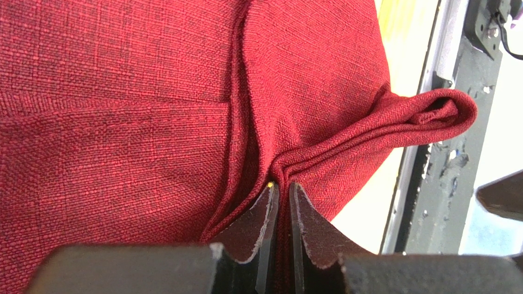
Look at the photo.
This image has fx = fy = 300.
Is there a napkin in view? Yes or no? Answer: yes
